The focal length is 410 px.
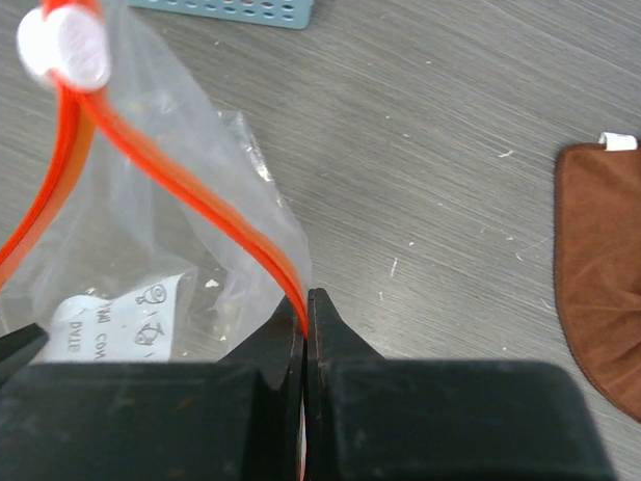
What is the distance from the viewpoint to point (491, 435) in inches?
1.22

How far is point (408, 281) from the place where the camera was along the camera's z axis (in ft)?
1.146

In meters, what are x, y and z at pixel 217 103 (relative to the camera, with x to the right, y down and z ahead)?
(-0.084, -0.112, 0.332)

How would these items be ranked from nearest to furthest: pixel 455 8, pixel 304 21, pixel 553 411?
pixel 553 411, pixel 304 21, pixel 455 8

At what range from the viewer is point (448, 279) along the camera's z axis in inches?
13.85

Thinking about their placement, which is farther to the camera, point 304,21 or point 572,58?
point 572,58

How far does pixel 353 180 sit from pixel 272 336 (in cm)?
26.0

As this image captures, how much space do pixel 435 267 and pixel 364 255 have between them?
63 millimetres

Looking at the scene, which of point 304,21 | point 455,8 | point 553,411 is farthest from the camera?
point 455,8

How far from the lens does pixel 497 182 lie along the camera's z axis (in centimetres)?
35.2

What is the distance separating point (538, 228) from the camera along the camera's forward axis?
35.6 centimetres

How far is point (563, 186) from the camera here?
0.353 metres

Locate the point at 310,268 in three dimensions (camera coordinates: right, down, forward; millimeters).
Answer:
(-9, 23, 336)

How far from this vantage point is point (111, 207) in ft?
1.078

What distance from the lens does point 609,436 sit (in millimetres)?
369

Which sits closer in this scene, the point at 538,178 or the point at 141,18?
the point at 141,18

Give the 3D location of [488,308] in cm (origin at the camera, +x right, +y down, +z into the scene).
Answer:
(14.6, 5.9, 35.5)

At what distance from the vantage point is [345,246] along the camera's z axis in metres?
0.344

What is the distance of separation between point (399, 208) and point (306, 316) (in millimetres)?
249

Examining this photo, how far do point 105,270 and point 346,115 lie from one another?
0.237 m

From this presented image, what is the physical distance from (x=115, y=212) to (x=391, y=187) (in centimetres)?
22.8

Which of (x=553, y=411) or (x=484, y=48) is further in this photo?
(x=484, y=48)

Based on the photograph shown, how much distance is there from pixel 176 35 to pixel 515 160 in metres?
0.301
